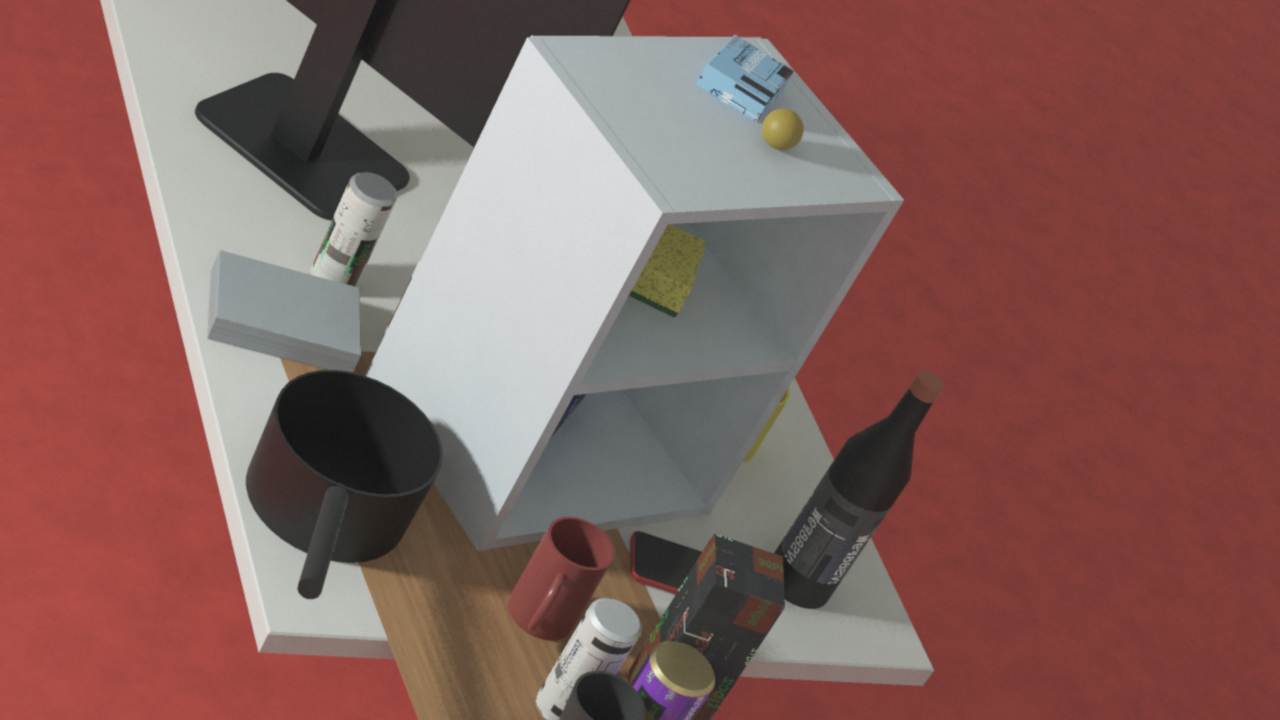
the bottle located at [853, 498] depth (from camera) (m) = 2.51
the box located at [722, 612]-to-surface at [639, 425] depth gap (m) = 0.42
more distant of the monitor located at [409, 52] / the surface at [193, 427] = surface at [193, 427]
